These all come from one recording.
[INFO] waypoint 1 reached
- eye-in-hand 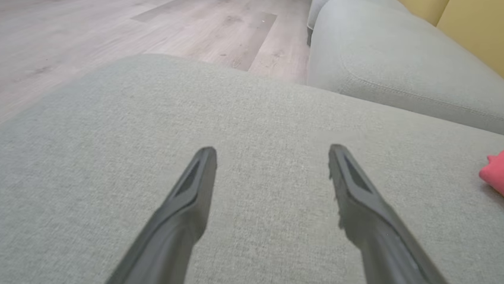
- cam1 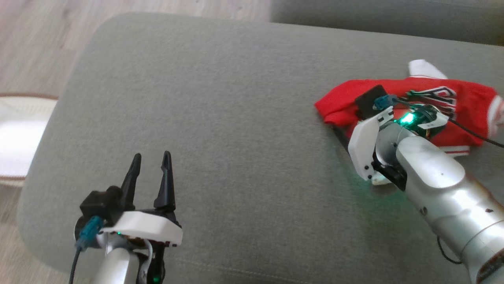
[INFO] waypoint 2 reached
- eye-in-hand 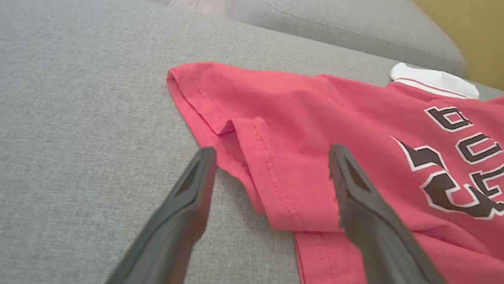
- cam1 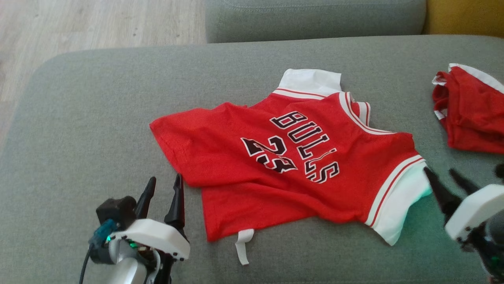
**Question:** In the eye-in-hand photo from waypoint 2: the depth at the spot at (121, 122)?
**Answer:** 20.9 cm

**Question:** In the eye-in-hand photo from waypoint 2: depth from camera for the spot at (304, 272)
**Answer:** 16.5 cm

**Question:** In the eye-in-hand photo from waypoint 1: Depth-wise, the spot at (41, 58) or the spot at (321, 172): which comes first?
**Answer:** the spot at (321, 172)

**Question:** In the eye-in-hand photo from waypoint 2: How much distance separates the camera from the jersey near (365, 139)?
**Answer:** 21.0 cm

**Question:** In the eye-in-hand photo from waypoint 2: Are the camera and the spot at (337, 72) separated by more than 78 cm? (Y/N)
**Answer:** N

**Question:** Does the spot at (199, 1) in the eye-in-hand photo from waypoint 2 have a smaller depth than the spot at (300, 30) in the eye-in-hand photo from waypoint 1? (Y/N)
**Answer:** Y

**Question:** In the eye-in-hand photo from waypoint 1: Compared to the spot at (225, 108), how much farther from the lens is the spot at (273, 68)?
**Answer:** 107.1 cm

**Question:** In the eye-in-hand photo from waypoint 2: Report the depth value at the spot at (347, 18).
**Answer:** 60.6 cm

